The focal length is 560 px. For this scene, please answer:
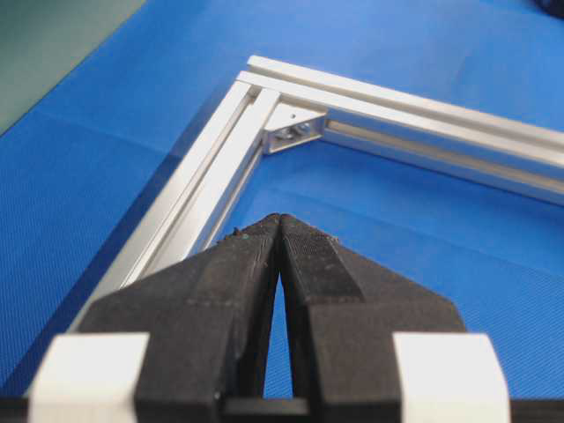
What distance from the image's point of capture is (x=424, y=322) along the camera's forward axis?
0.072 metres

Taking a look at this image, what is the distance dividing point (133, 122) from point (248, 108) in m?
0.074

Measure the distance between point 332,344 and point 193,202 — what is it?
214 millimetres

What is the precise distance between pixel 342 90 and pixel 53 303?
19.4 centimetres

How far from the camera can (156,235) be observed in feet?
0.839

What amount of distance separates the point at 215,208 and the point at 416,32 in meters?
0.252

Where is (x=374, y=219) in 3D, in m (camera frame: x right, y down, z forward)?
(0.056, 0.006, 0.302)

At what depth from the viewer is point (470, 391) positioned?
0.203ft

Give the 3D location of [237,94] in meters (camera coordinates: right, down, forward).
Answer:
(-0.020, -0.066, 0.326)

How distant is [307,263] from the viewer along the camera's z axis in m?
0.102

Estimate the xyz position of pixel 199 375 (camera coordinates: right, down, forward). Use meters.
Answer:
(-0.008, 0.019, 0.064)

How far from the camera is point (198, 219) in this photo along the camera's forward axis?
10.27 inches

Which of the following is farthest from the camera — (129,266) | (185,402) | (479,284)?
(479,284)

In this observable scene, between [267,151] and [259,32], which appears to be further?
[259,32]

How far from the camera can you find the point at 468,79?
39.3 centimetres

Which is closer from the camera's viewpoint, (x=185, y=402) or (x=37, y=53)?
(x=185, y=402)

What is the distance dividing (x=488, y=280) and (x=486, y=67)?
19.2 centimetres

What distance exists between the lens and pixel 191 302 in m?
0.078

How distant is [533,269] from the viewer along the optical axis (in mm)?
287

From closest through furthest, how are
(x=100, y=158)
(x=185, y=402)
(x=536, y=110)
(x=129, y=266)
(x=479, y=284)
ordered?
(x=185, y=402) < (x=129, y=266) < (x=479, y=284) < (x=100, y=158) < (x=536, y=110)

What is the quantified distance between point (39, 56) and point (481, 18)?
0.339m

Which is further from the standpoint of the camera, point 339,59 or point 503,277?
point 339,59

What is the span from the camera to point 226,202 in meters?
0.291
